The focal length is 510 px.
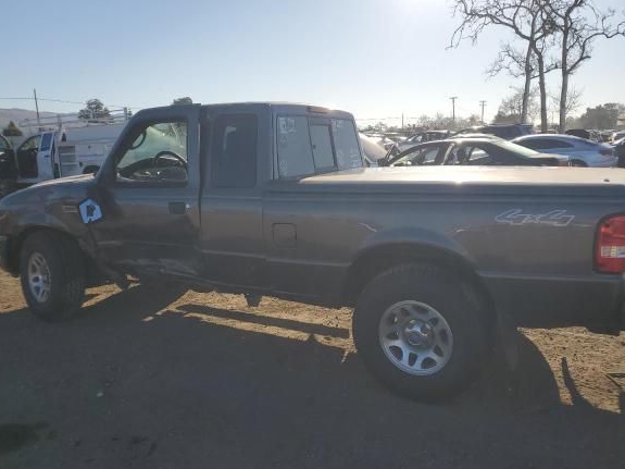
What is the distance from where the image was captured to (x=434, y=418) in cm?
319

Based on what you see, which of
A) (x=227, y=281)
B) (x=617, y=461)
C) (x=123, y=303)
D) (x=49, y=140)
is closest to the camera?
(x=617, y=461)

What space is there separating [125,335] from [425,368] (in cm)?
285

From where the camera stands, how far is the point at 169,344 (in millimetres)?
4520

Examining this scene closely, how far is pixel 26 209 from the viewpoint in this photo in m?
4.95

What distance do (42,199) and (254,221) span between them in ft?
7.87

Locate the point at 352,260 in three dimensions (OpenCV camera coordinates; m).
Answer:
(0.27, 0.18, 3.46)

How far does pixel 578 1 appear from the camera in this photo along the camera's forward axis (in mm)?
22698

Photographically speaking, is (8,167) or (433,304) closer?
(433,304)

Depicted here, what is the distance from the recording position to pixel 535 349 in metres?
4.11

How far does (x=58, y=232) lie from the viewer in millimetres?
4962

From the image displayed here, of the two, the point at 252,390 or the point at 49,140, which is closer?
the point at 252,390

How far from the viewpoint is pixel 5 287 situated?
6499 mm

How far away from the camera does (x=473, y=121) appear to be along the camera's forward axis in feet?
253

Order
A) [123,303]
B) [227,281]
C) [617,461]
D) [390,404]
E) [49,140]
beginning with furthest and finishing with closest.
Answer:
[49,140], [123,303], [227,281], [390,404], [617,461]

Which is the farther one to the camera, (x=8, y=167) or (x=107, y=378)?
(x=8, y=167)

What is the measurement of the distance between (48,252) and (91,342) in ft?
3.15

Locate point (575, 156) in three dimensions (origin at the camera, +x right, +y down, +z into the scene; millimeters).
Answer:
(7044, -2094, 13533)

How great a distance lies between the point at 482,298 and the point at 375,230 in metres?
0.80

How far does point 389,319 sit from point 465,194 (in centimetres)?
95

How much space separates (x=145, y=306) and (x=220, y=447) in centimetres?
298

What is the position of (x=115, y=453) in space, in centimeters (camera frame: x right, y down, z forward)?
(-113, 126, 295)

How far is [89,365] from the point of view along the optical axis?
4.14 metres
